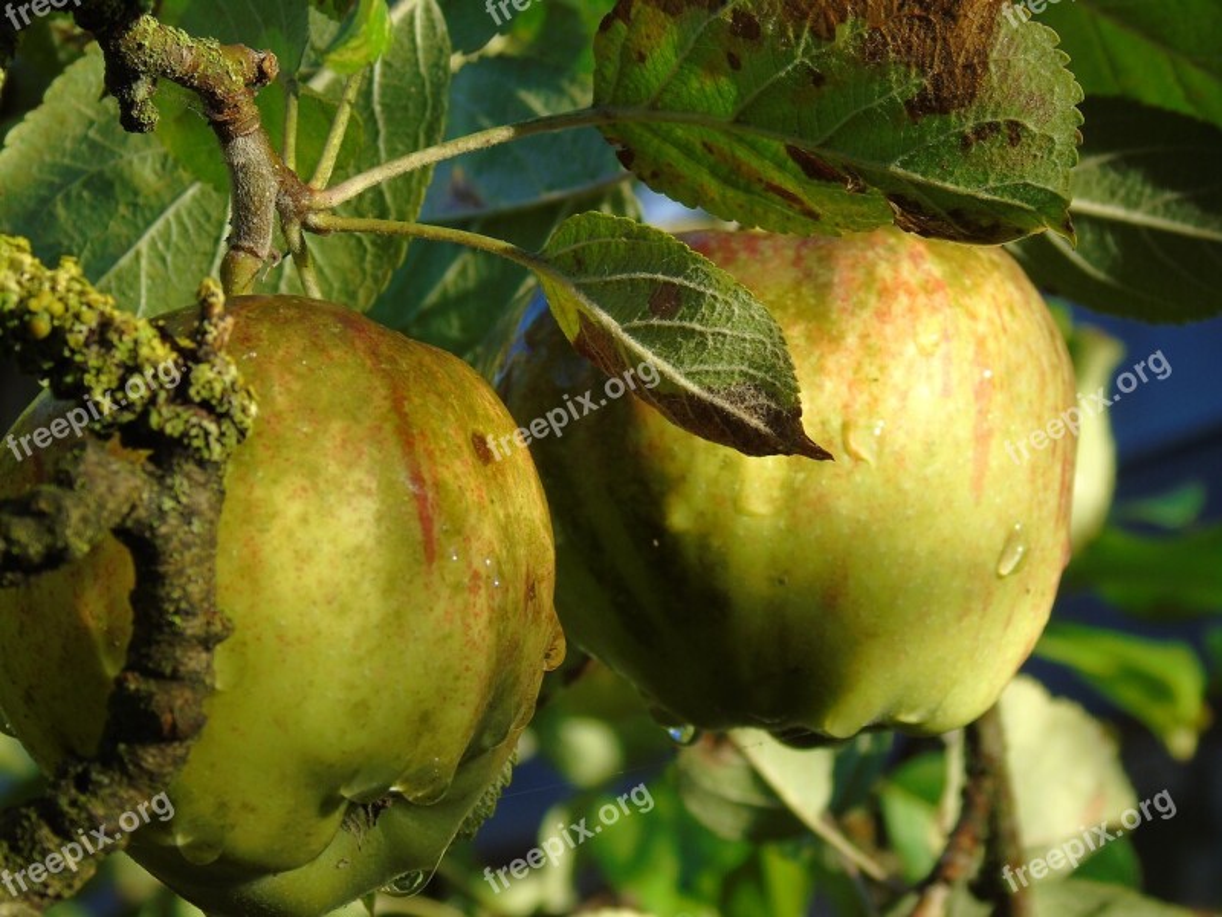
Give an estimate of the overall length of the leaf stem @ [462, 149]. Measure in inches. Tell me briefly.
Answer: Best guess, 1.5 inches.
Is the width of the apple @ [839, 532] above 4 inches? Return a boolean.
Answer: false
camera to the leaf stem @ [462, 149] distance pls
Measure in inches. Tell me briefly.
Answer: I'd say 11.3 inches.
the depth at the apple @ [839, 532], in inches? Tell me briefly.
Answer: The depth is 12.2 inches.
